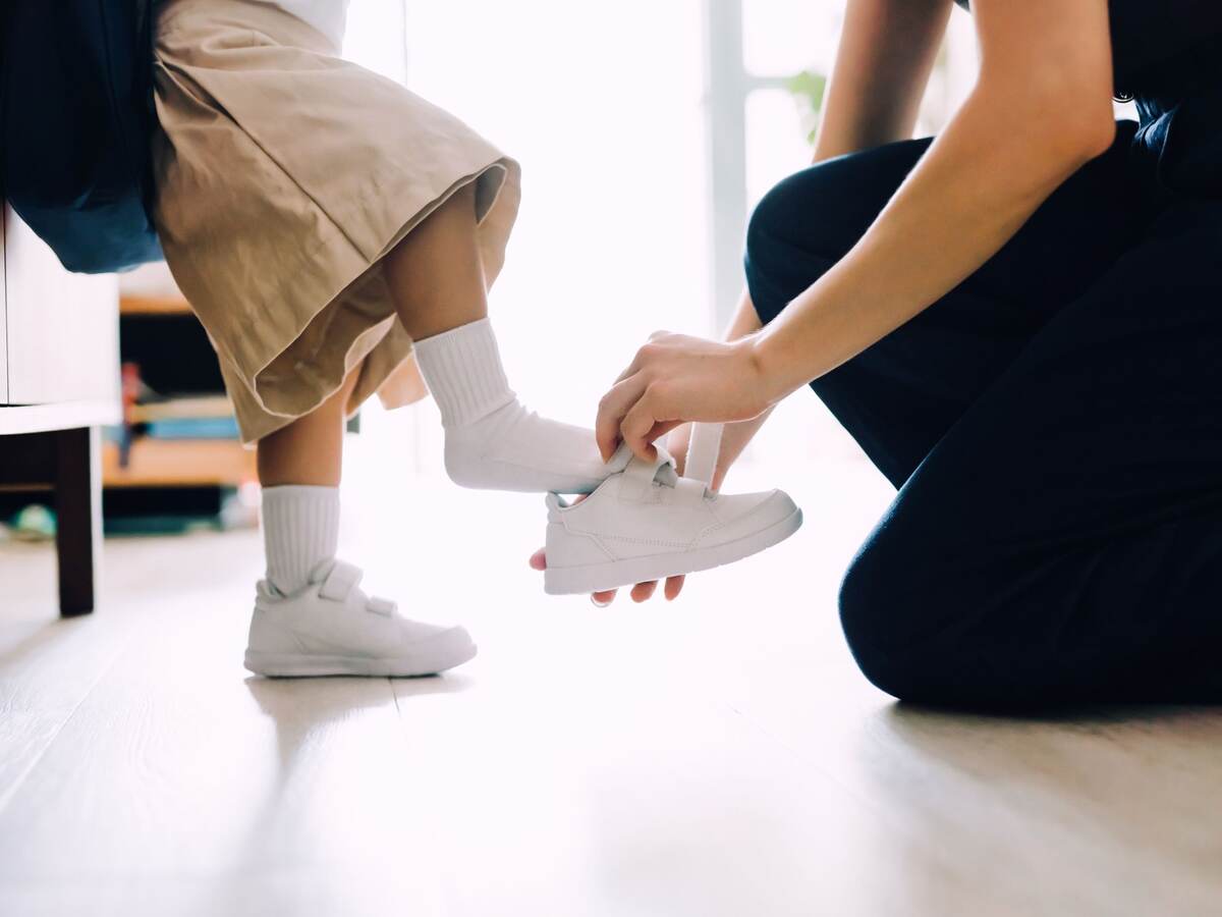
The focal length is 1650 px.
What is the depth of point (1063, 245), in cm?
124.1
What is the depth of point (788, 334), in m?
1.109
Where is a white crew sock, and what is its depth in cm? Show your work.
Position in the image: (501, 423)
Edges: (415, 342), (589, 491)
Span in pixels = sqrt((589 - 415)^2 + (491 - 342)^2) = 229 px
Physical span: about 16.6 cm
Depth = focal length * physical span / span in pixels = 1650 * 16.6 / 229 = 119.6 cm
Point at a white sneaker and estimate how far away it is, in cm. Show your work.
Position in the image: (656, 530)
Edges: (546, 544), (800, 509)
Span in pixels = sqrt((800 - 546)^2 + (544 - 509)^2) = 256 px
Physical span: about 18.4 cm
Depth = focal length * physical span / span in pixels = 1650 * 18.4 / 256 = 118.6 cm
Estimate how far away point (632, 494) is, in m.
1.191
